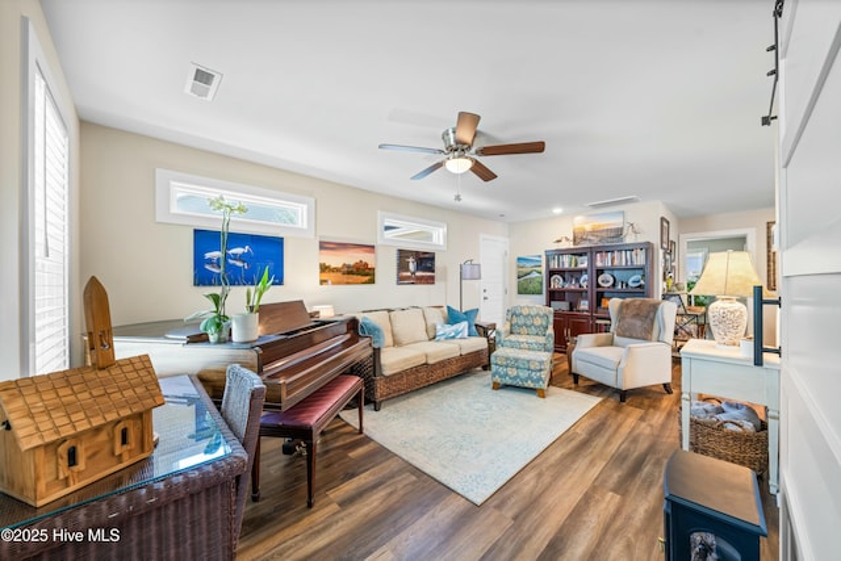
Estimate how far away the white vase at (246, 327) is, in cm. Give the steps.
Edges: (244, 312), (244, 343)
True size ≈ 17.5 cm
Size in pixels = 343 − 312 = 31 px
Focal length ≈ 320 px
Distance from the camera = focal length × true size / size in pixels = 320 × 17.5 / 31 = 180.6 cm
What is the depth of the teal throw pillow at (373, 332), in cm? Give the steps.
Edges: (359, 319), (384, 344)
True size ≈ 36.8 cm
Size in pixels = √((384 − 359)² + (344 − 319)²) = 35 px
Distance from the camera = focal length × true size / size in pixels = 320 × 36.8 / 35 = 336.5 cm
